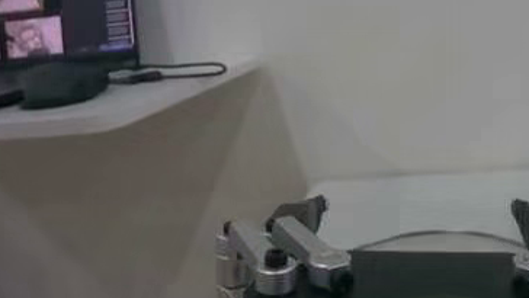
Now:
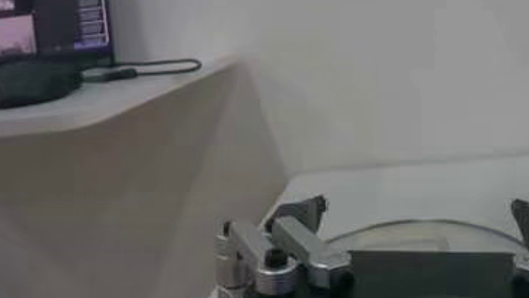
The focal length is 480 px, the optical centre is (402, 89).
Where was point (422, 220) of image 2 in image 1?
[447, 231]
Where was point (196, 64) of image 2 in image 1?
[221, 68]
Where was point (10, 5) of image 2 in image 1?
[39, 6]
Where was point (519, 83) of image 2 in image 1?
out of view
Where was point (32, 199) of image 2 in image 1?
[55, 199]
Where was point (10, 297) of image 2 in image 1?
[31, 295]
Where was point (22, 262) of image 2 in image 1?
[43, 261]
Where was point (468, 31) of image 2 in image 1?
[495, 38]
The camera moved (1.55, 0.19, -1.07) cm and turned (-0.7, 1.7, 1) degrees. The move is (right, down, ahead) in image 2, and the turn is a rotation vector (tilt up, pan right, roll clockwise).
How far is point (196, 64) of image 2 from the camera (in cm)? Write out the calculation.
Same point in image 1: (221, 68)
Lens distortion: small
Corrected for the turn = (221, 68) rotated by (0.7, -1.7, -1) degrees = (204, 65)
Disparity in x = 204 - 196 = 8 px, too small to triangulate
Depth by eye ≈ 61.5 cm
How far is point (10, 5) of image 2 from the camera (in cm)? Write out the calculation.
Same point in image 1: (39, 6)
Lens distortion: small
Corrected for the turn = (39, 6) rotated by (0.7, -1.7, -1) degrees = (14, 5)
Disparity in x = 14 - 10 = 4 px, too small to triangulate
Depth by eye ≈ 72.1 cm
